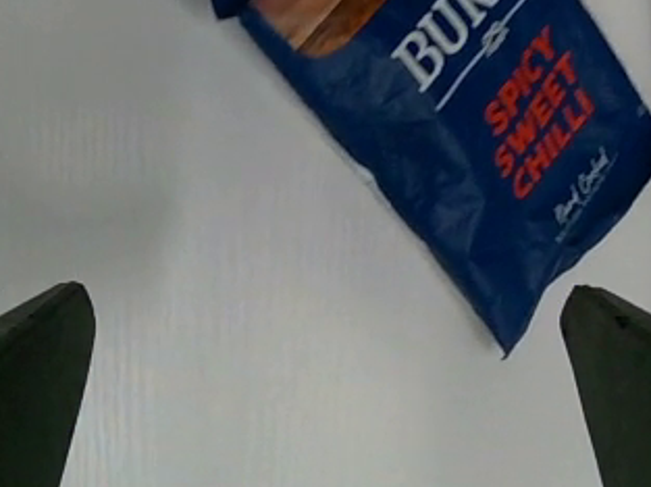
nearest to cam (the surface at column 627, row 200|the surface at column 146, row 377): the surface at column 146, row 377
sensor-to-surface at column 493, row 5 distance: 29.2cm
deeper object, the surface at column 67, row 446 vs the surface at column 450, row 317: the surface at column 450, row 317
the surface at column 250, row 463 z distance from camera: 29.6cm
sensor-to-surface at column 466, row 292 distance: 32.0cm
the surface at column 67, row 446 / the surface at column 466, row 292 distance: 20.6cm
